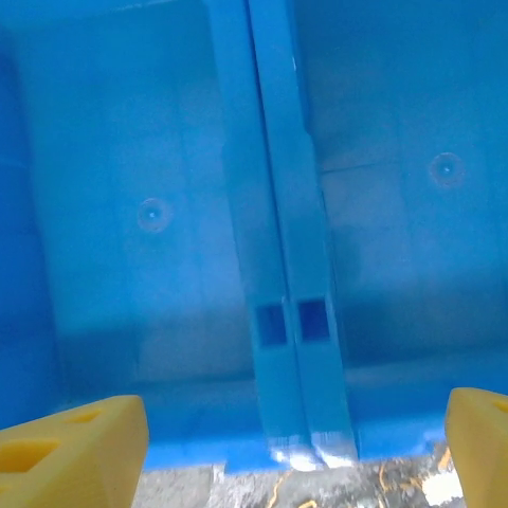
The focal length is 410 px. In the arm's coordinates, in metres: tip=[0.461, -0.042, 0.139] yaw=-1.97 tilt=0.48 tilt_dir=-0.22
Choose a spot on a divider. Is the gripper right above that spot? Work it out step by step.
Divider: pixel (274, 245)
Going straight down, the gripper lands at: (300, 394)
Gap right in the picture ≈ -0.005 m
Gap up in the picture ≈ 0.038 m
Picture right, in the arm's axes = (cos(yaw), sin(yaw)) = (cos(-1.97), sin(-1.97)) = (-0.389, -0.921)
Picture up, in the arm's axes = (-sin(yaw), cos(yaw)) = (0.921, -0.389)
Move = gap right × picture right + gap up × picture up = -0.005 × (-0.389, -0.921) + 0.038 × (0.921, -0.389) = (0.037, -0.010) m
Goal = tip + move = (0.461, -0.042) + (0.037, -0.010) = (0.498, -0.052) m
Length of the move = √(0.037² + (-0.010)²) = 0.038 m
Lined up (within 0.02 m)? 0.038 ≥ 0.02, so no
